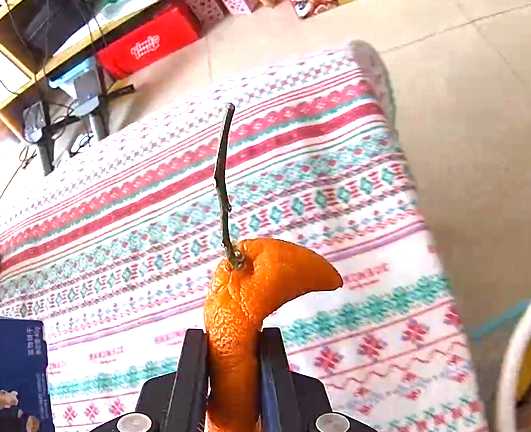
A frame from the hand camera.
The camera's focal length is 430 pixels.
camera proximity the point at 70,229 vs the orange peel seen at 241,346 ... The orange peel seen at 241,346.
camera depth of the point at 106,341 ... 333mm.
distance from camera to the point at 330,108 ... 362mm.
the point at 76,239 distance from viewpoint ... 407mm.
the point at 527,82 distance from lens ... 640mm.
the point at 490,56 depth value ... 696mm.
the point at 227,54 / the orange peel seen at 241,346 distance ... 1008mm.
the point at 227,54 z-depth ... 1001mm.
